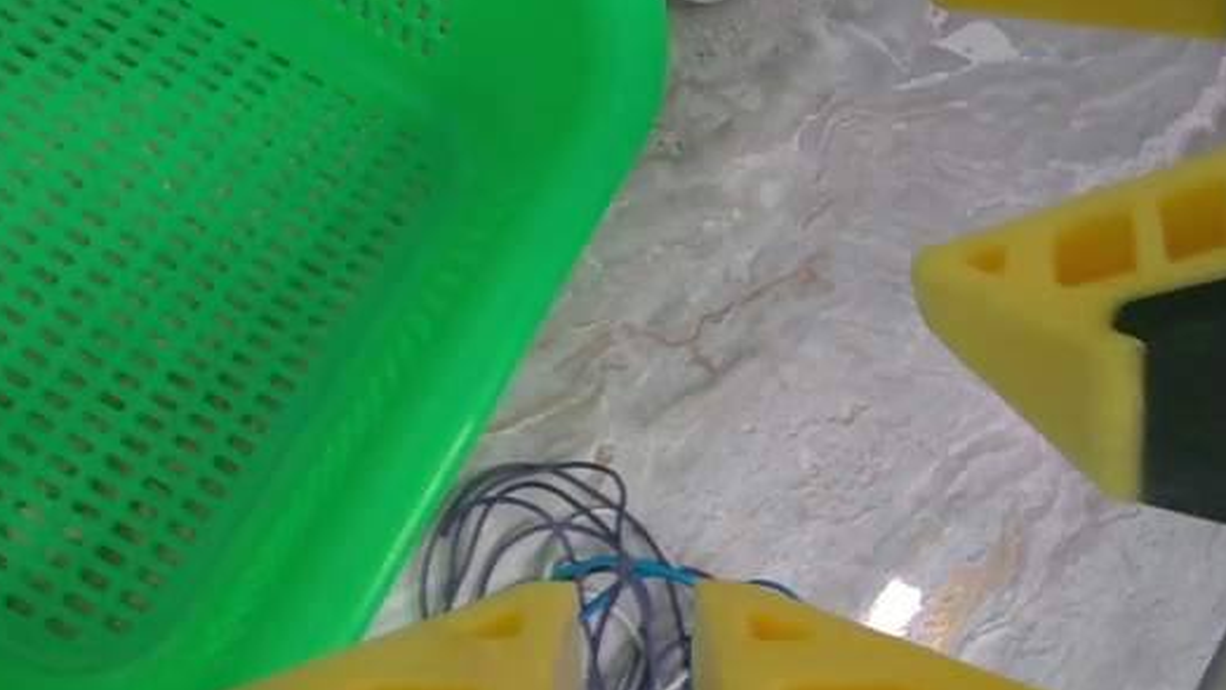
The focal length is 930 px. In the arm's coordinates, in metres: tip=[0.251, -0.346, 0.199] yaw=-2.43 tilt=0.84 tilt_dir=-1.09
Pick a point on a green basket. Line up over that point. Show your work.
Green basket: at (262, 48)
Where the gripper would land: (476, 633)
Error right in the image ≈ -0.077 m
Error up in the image ≈ 0.171 m
Image right, in the arm's axes = (cos(yaw), sin(yaw)) = (cos(-2.43), sin(-2.43)) = (-0.757, -0.653)
Image up, in the arm's axes = (-sin(yaw), cos(yaw)) = (0.653, -0.757)
Move = error right × image right + error up × image up = -0.077 × (-0.757, -0.653) + 0.171 × (0.653, -0.757) = (0.170, -0.079) m
New position = tip + move = (0.251, -0.346) + (0.170, -0.079) = (0.421, -0.425) m
Length of the move = √(0.170² + (-0.079)²) = 0.187 m
Already lined up (within 0.02 m)? 0.187 ≥ 0.02, so no
